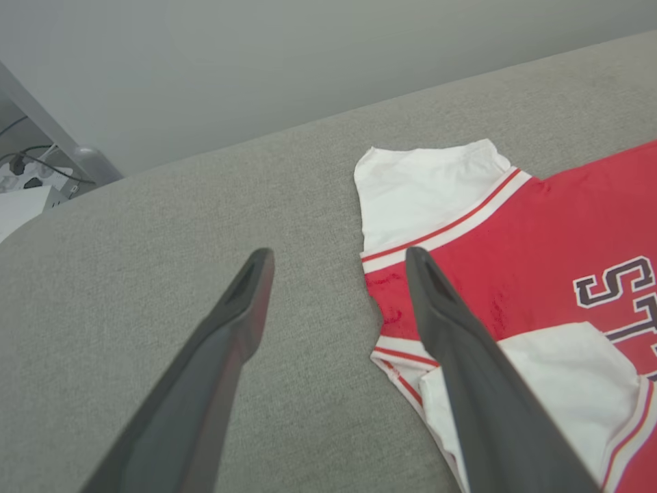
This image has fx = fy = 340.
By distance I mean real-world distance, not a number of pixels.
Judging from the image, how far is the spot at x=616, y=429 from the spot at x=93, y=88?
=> 66.7 cm
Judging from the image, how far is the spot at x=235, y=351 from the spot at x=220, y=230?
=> 23.8 cm
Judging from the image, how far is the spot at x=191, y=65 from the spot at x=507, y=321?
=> 50.8 cm
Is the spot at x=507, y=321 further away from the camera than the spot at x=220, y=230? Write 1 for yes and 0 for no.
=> 0
